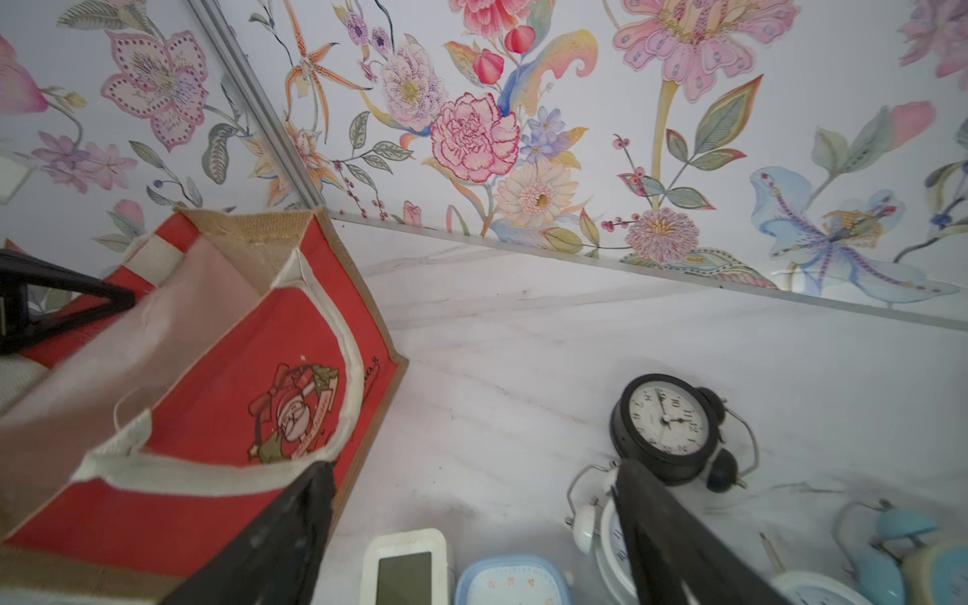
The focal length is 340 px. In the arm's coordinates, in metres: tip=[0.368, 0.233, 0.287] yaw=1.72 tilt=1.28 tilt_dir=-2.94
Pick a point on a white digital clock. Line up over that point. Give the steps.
White digital clock: at (406, 571)
Going straight down, the gripper lands: below the image
Offset right in the image ≈ -0.097 m
Offset up in the image ≈ 0.018 m
Image right, in the arm's axes = (cos(yaw), sin(yaw)) = (cos(1.72), sin(1.72)) = (-0.149, 0.989)
Image up, in the arm's axes = (-sin(yaw), cos(yaw)) = (-0.989, -0.149)
Move = offset right × image right + offset up × image up = -0.097 × (-0.149, 0.989) + 0.018 × (-0.989, -0.149) = (-0.003, -0.099) m
New position = tip + move = (0.368, 0.233) + (-0.003, -0.099) = (0.365, 0.134) m
Distance to move = √((-0.003)² + (-0.099)²) = 0.099 m
Already lined up (within 0.02 m)? 0.099 ≥ 0.02, so no
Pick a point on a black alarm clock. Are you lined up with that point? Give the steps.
Black alarm clock: at (663, 424)
Going straight down, the gripper lands: below the image
Offset right in the image ≈ 0.136 m
Offset up in the image ≈ 0.115 m
Image right, in the arm's axes = (cos(yaw), sin(yaw)) = (cos(1.72), sin(1.72)) = (-0.149, 0.989)
Image up, in the arm's axes = (-sin(yaw), cos(yaw)) = (-0.989, -0.149)
Move = offset right × image right + offset up × image up = 0.136 × (-0.149, 0.989) + 0.115 × (-0.989, -0.149) = (-0.134, 0.117) m
New position = tip + move = (0.368, 0.233) + (-0.134, 0.117) = (0.234, 0.350) m
Distance to move = √((-0.134)² + 0.117²) = 0.178 m
Lined up (within 0.02 m)? 0.178 ≥ 0.02, so no
